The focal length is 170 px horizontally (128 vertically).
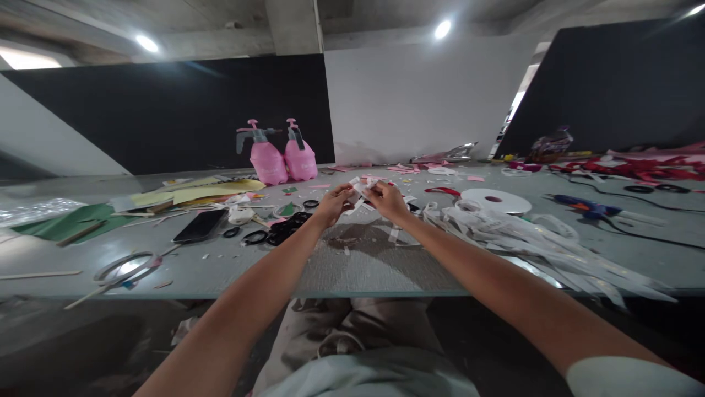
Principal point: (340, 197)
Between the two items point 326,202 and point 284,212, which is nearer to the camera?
point 326,202

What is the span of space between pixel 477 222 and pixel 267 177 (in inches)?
27.47

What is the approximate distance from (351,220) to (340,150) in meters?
0.618

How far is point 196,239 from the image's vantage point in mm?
411

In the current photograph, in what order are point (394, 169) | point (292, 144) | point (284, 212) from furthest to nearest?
1. point (394, 169)
2. point (292, 144)
3. point (284, 212)

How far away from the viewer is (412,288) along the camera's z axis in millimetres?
267

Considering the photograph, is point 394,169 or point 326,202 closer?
point 326,202

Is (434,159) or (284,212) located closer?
(284,212)

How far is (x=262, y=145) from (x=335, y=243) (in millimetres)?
556

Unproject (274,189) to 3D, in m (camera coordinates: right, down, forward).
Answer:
(-0.263, -0.040, 0.697)

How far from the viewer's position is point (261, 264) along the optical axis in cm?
26.3

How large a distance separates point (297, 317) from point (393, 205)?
0.388 metres

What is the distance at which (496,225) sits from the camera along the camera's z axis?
1.199 feet

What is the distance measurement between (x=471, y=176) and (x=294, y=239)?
754mm

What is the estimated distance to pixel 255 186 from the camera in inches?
28.65

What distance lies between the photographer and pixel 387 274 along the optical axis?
0.964 ft

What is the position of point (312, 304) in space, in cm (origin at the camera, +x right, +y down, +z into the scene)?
(-6.6, 33.4, 40.7)

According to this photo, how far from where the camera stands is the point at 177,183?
809 millimetres

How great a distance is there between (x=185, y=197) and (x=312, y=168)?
49.1 centimetres

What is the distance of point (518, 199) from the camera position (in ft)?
1.524

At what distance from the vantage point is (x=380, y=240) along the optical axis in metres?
0.372

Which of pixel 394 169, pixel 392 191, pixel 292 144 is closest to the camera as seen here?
pixel 392 191

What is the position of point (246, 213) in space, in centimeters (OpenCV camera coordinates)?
(-25.2, 6.0, 46.8)
